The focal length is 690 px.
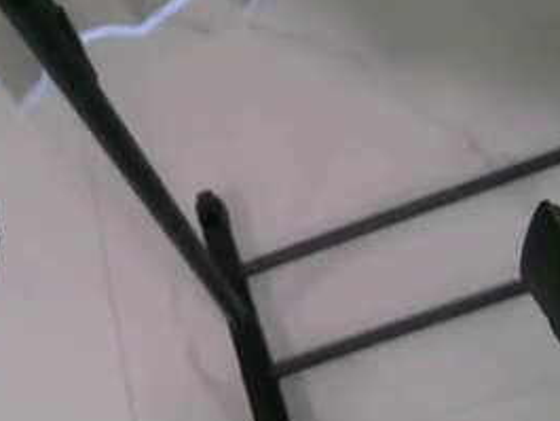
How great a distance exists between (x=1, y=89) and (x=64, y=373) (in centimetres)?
56.0

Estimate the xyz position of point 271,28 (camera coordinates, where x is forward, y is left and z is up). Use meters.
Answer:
(1.102, 0.016, 0.287)

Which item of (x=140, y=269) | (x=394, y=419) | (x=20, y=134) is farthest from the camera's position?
(x=20, y=134)

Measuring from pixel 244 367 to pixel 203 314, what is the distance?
110 millimetres

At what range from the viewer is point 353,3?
1.093 m

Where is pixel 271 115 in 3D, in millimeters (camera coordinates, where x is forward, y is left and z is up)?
(1010, 15, 138)

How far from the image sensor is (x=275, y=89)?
3.385 ft

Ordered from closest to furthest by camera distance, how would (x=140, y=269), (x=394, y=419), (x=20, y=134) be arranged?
(x=394, y=419), (x=140, y=269), (x=20, y=134)

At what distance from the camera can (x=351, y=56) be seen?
1.037 metres

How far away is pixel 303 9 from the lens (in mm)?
1108

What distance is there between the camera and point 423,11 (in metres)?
1.055

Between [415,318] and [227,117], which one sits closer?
[415,318]

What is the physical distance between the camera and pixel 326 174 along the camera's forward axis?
93.9 centimetres

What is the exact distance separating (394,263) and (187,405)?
0.995 feet

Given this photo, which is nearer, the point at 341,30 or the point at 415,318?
the point at 415,318

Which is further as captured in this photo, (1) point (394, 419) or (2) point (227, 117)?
(2) point (227, 117)

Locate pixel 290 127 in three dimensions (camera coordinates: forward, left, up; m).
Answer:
(0.991, -0.013, 0.117)

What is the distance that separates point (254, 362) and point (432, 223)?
0.282m

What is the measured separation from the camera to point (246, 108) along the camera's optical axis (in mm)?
1025

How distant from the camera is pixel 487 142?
3.004 feet

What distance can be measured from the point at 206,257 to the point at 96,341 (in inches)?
11.82

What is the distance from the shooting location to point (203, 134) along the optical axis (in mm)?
1016

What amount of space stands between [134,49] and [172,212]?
64.6 centimetres
